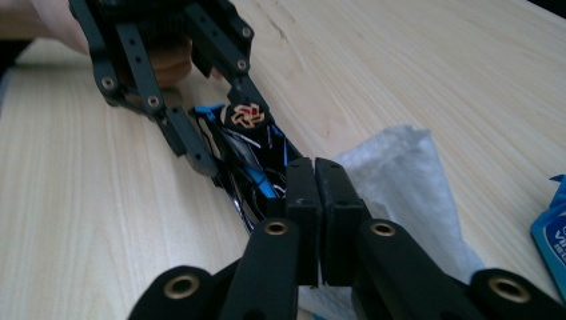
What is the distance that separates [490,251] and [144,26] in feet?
0.789

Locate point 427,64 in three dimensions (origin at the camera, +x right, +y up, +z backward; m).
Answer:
(0.146, 0.096, -0.290)

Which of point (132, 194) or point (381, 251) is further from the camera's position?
point (132, 194)

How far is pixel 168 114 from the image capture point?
0.151 m

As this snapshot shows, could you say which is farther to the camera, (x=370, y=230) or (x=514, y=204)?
(x=514, y=204)

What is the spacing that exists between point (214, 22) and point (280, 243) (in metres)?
0.162

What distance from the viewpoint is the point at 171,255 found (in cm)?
16.9

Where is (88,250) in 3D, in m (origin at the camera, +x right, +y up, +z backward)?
(-0.114, -0.053, -0.170)

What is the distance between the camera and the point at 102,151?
0.216 meters

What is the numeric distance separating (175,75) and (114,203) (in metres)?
0.100

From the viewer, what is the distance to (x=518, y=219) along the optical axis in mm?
185

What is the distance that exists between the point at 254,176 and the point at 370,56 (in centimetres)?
22.2

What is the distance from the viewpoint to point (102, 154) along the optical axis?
214 millimetres

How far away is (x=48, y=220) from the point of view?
0.181 metres

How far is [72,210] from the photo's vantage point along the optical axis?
0.186m

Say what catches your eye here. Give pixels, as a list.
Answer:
- white wipe (406,180)

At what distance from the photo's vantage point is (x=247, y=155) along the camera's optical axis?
0.144 metres

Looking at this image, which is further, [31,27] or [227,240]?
[31,27]
